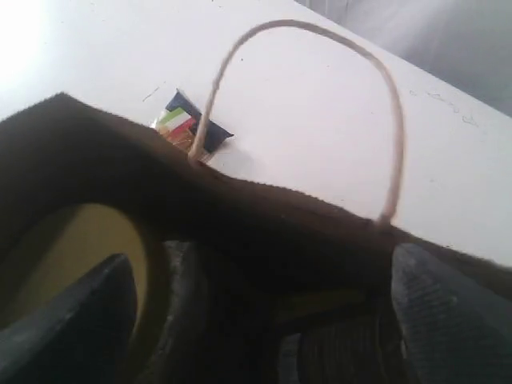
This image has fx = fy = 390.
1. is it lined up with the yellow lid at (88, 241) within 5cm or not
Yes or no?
No
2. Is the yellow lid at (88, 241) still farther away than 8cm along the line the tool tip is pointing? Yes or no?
No
